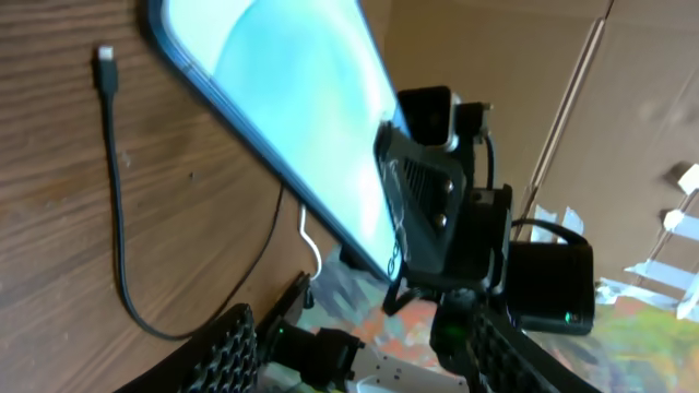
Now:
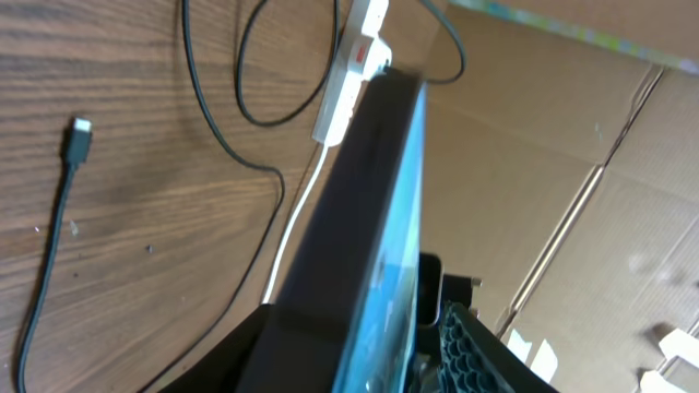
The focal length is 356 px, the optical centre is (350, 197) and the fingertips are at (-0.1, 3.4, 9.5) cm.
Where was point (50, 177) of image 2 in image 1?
[94, 109]
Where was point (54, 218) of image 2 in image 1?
[108, 150]
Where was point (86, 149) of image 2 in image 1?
[115, 78]
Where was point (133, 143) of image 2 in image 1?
[153, 71]
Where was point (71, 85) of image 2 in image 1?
[83, 14]
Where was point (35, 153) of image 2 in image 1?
[75, 86]
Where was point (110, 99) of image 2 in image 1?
[119, 26]
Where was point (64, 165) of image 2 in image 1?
[102, 96]
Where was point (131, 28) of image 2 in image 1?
out of view
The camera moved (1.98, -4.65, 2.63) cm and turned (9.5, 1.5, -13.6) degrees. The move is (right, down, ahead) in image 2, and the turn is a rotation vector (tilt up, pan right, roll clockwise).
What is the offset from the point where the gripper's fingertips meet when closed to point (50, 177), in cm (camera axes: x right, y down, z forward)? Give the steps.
Same point in image 1: (94, 109)
Lens distortion: small
Corrected for the turn = (94, 109) rotated by (-9.5, -1.5, 13.6) degrees = (111, 111)
Parallax in y = 111 - 177 = -66 px
Pixels from centre = 111 - 197 = -86 px
Depth = (focal length * move down - pixels from centre * move ahead) / parallax = (356 * (-4.65) - (-86) * 2.63) / (-66) = (-1655.4 - (-226.18)) / (-66) = -1429.22 / (-66) = 21.7 cm
Right of the camera ~ -18.5 cm
Down from the camera ~ -1.2 cm
From the fingertips = (right, down, depth) - fingertips = (-18.5, -1.2, 21.7) - (-0.1, 3.4, 9.5) = (-18.4, -4.6, 12.2) cm
If I closed now, would that point be between the fingertips? no
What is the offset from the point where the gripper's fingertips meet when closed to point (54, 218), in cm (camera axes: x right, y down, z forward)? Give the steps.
Same point in image 1: (108, 150)
Lens distortion: small
Corrected for the turn = (108, 150) rotated by (-9.5, -1.5, 13.6) degrees = (110, 152)
Parallax in y = 152 - 218 = -66 px
Pixels from centre = 152 - 197 = -45 px
Depth = (focal length * move down - pixels from centre * move ahead) / parallax = (356 * (-4.65) - (-45) * 2.63) / (-66) = (-1655.4 - (-118.35)) / (-66) = -1537.05 / (-66) = 23.3 cm
Right of the camera ~ -19.7 cm
Down from the camera ~ 1.4 cm
From the fingertips = (right, down, depth) - fingertips = (-19.7, 1.4, 23.3) - (-0.1, 3.4, 9.5) = (-19.6, -2.0, 13.8) cm
If I closed now, would that point be between the fingertips? no
